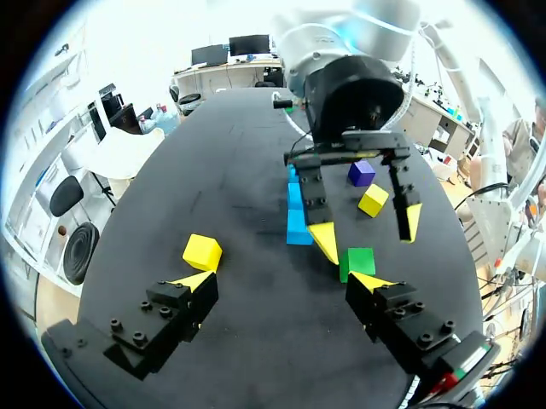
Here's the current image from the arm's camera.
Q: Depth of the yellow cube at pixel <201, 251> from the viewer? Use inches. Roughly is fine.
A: 7 in
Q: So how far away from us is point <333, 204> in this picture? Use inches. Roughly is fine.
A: 10 in
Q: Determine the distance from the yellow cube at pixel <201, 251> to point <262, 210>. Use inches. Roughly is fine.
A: 4 in
